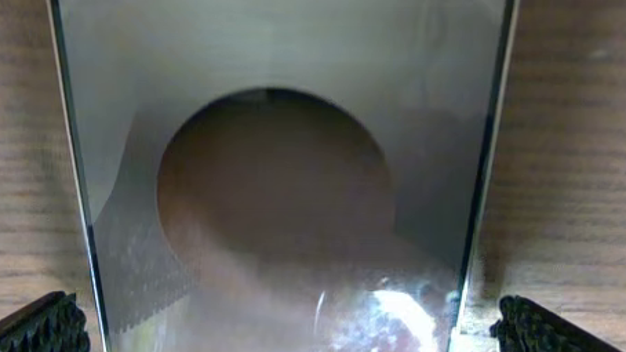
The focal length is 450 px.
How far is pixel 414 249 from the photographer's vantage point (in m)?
0.093

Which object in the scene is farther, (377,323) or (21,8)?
(377,323)

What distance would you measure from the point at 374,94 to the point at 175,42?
0.118ft

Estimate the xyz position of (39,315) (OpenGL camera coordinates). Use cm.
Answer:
(-5.1, -2.6, -8.3)

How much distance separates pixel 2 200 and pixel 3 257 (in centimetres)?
1.5

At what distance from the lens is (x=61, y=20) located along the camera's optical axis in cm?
7.5

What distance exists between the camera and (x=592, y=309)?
105 mm

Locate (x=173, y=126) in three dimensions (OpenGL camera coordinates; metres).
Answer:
(-0.026, 0.009, -0.083)

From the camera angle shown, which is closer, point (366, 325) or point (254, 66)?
point (254, 66)

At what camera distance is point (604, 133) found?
8.9 centimetres

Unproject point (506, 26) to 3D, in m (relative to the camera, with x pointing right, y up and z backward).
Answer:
(0.032, 0.025, -0.075)

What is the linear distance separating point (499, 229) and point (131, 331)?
0.086m

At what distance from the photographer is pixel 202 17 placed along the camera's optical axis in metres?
0.075

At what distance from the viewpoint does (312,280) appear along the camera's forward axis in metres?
0.098

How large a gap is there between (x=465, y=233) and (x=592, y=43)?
42mm

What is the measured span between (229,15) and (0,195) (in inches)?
2.56

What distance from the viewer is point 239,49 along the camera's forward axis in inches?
3.04

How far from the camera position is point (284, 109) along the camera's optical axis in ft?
0.270

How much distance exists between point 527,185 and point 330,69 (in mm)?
48

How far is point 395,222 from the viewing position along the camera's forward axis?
0.298 ft
